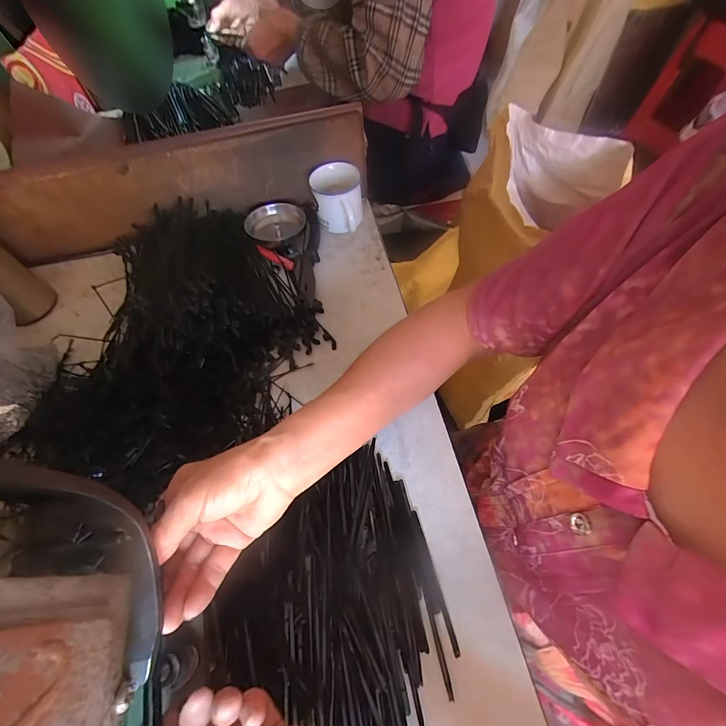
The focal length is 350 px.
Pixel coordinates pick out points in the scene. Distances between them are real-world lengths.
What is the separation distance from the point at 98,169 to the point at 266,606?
20.30 inches

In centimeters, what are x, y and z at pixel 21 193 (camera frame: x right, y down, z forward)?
(-42.2, -20.9, 43.8)

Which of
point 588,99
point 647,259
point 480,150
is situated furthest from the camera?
point 588,99

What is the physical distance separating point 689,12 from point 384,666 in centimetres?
276.1

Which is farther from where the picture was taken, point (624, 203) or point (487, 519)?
point (487, 519)

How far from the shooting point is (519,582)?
0.900ft

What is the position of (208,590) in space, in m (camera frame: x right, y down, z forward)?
(-0.103, 0.151, 0.235)

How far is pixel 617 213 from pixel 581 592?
0.230 meters

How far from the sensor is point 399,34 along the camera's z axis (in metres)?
0.592

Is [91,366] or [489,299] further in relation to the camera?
[91,366]

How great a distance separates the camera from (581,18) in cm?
170.1

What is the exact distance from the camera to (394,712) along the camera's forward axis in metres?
0.242

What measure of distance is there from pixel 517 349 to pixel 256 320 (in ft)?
0.891

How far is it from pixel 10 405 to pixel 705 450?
21.38 inches

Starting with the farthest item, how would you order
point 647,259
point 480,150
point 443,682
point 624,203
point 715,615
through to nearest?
1. point 480,150
2. point 443,682
3. point 624,203
4. point 647,259
5. point 715,615

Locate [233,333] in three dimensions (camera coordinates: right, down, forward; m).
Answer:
(-0.136, -0.031, 0.374)

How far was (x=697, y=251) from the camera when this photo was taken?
0.169 metres

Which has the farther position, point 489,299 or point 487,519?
point 487,519

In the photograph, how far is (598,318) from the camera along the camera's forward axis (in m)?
0.215

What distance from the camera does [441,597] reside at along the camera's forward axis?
0.910 ft

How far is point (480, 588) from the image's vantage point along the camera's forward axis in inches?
11.02

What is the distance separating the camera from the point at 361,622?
0.264 m

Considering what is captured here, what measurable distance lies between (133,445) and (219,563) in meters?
0.145
